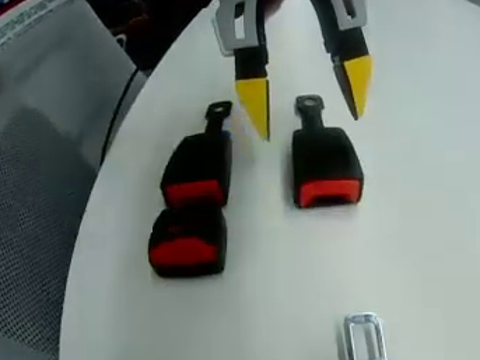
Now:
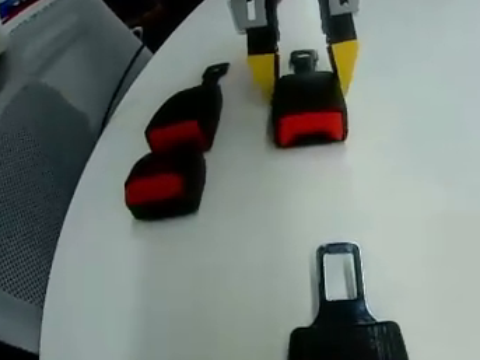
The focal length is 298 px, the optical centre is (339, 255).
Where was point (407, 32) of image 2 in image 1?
[405, 73]
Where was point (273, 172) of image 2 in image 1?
[294, 234]
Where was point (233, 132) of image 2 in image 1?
[246, 184]
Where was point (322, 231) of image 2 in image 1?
[345, 295]
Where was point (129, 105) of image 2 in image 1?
[127, 138]
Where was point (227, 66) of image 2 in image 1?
[229, 105]
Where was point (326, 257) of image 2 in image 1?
[352, 326]
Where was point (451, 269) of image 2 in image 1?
[455, 325]
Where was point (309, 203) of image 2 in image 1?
[331, 267]
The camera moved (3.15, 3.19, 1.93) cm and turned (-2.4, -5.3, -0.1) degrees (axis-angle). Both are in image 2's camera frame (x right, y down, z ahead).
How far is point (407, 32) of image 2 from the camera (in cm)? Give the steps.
Same point in image 1: (405, 73)
Lens distortion: too large to triangulate
Depth ≈ 30.5 cm
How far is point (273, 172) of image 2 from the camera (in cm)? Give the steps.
Same point in image 1: (294, 234)
Lens distortion: small
With the camera's turn undone = (294, 234) rotated by (2.4, 5.3, 0.1) degrees = (322, 222)
Shift in y = 222 - 172 = 50 px
Pixels from centre = 222 - 255 = -33 px
Depth = (focal length × move down - pixels from centre × move ahead) / shift = (298 × 3.19 - (-33) × 1.93) / 50 = (950.62 - (-63.69)) / 50 = 1014.31 / 50 = 20.3 cm
